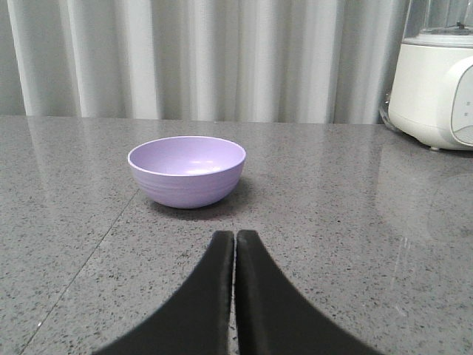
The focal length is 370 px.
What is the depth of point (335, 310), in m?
0.270
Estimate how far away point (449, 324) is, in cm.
25.8
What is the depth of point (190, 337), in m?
0.063
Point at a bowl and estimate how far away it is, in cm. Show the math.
Pixel: (174, 181)
Endpoints: (132, 172), (241, 172)
Size in the image = 241 - 132 = 109 px
Physical size ≈ 11.3 cm
Depth = focal length × physical size / size in the image = 370 × 11.3 / 109 = 38.4 cm
